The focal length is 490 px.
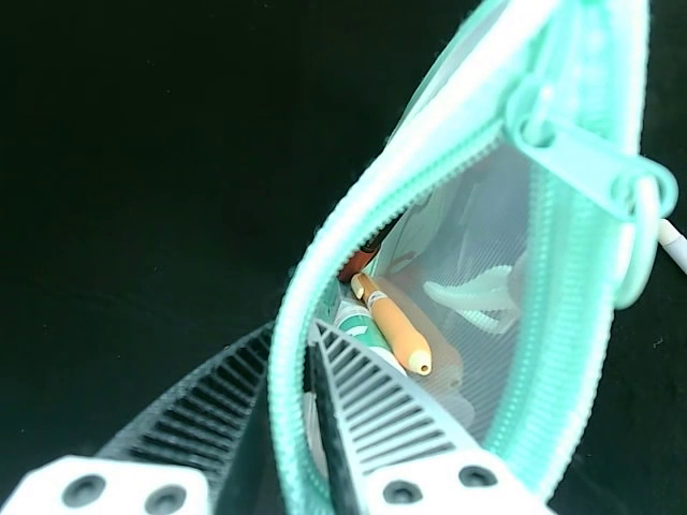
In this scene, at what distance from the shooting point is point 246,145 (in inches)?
9.06

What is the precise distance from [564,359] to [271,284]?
0.146 m

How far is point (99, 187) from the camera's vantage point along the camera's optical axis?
0.760ft

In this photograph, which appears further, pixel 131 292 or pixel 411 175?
pixel 131 292

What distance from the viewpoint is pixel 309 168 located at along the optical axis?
231 millimetres

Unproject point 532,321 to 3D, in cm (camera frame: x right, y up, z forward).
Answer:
(5.1, -1.8, 12.4)

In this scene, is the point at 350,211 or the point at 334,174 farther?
the point at 334,174

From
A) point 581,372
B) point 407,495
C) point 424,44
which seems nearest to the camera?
point 407,495

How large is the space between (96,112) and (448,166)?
0.192 metres

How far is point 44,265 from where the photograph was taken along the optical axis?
23.5 centimetres

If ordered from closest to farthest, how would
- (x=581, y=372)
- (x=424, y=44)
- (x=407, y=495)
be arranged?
1. (x=407, y=495)
2. (x=581, y=372)
3. (x=424, y=44)

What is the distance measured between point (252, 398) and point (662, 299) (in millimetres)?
258

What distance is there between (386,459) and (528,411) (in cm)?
5.8

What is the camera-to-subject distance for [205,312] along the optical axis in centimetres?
23.6

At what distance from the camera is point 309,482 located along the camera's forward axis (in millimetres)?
108

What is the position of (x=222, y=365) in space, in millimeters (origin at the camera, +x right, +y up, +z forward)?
(-24, -25, 109)

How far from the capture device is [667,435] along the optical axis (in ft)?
0.889

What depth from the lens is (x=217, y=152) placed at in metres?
0.230

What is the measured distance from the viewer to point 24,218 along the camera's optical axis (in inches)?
9.17

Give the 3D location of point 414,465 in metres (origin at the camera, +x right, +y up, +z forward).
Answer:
(0.013, -0.034, 0.077)

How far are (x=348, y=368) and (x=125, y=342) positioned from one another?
6.63 inches

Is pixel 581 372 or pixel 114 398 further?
pixel 114 398

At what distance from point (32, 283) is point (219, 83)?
0.131m
